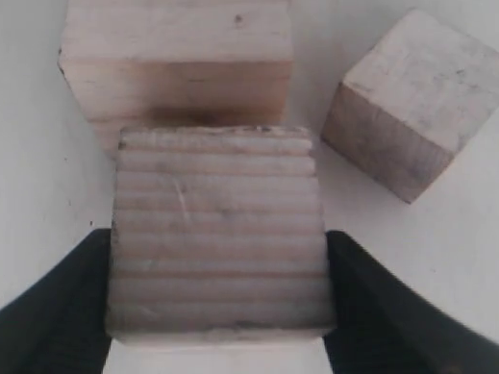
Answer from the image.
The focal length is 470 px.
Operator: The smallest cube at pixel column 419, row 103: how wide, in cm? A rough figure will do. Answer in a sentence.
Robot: A gripper closing on the smallest cube at pixel column 419, row 103 needs an opening of about 4 cm.
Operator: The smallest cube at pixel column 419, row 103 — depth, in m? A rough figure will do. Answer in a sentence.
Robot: From the lens, the smallest cube at pixel column 419, row 103 is about 0.13 m away.
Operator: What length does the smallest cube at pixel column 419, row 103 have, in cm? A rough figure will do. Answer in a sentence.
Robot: The object referred to as the smallest cube at pixel column 419, row 103 is roughly 5 cm long.
